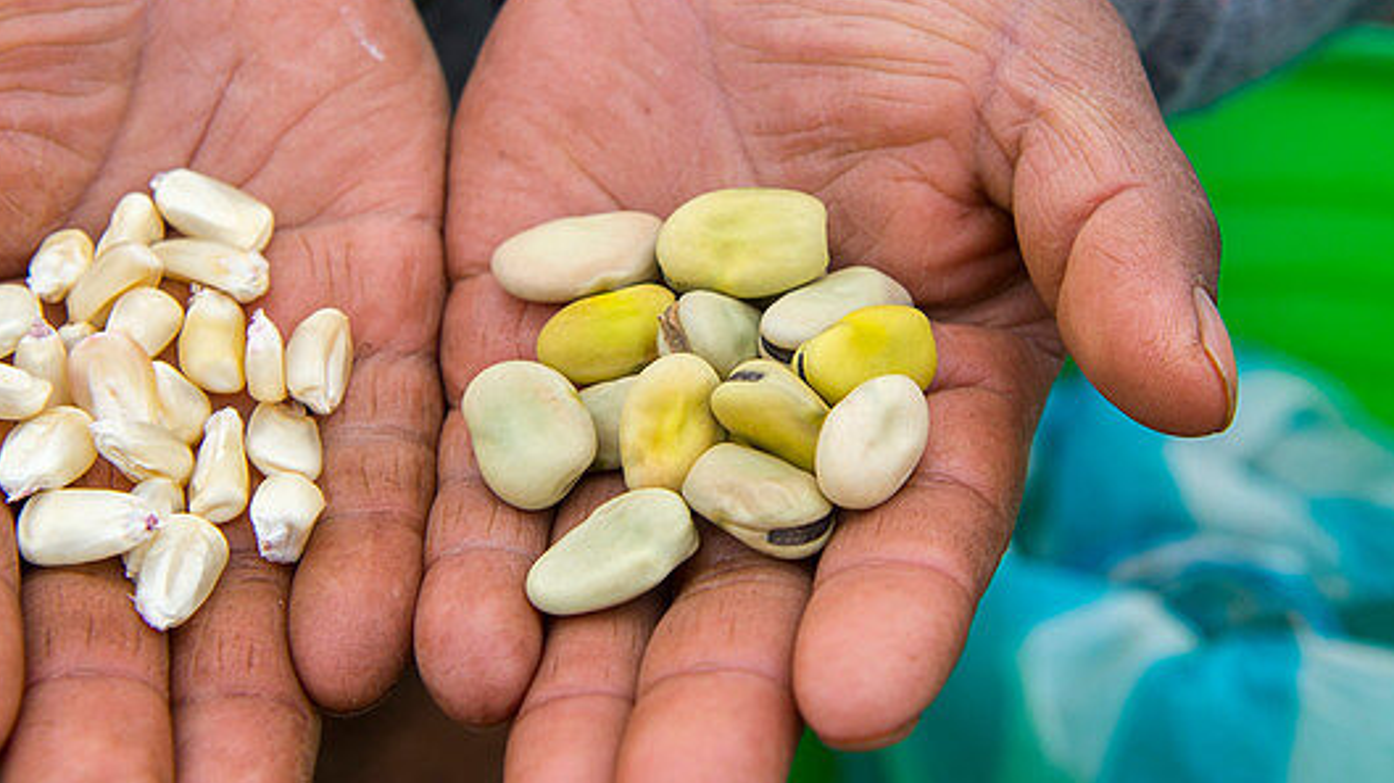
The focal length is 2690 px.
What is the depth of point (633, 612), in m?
0.366
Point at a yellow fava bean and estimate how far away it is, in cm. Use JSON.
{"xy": [744, 243], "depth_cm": 39.2}
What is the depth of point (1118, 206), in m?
0.348
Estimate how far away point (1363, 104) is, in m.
0.579
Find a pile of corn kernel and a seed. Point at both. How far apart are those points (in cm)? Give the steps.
Pile of corn kernel: at (143, 386), depth ≈ 39.3 cm
Seed: at (612, 552), depth ≈ 36.4 cm
Offset in the image plane ≈ 7.3 cm
Depth offset = 39.3 − 36.4 = 2.9 cm
Distance = √(offset in the image plane² + depth offset²) = √(7.3² + 2.9²) = 7.9 cm
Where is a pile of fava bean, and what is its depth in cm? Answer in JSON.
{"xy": [699, 386], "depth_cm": 38.9}
